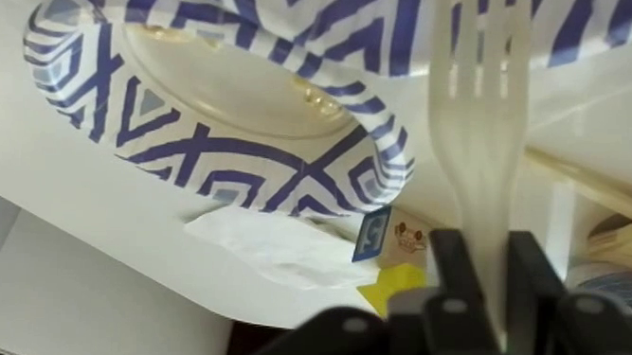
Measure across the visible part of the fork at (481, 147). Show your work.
Real size ~ 2.3 cm
Edges: (432, 145), (522, 149)
Apparent size = sqrt((522 - 432)**2 + (149 - 145)**2) = 90 px
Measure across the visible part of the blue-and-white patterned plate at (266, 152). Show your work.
Real size ~ 14.3 cm
Edges: (36, 10), (393, 197)
Apparent size = sqrt((393 - 36)**2 + (197 - 10)**2) = 403 px
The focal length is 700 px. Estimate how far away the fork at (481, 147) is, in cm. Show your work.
Distance from the camera = focal length * real size / apparent size = 700 * 2.3 / 90 = 17.9 cm
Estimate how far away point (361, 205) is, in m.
0.30
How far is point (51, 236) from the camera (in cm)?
106.9
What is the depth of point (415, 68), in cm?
19.3
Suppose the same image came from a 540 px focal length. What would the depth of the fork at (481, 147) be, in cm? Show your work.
Distance from the camera = focal length * real size / apparent size = 540 * 2.3 / 90 = 13.8 cm
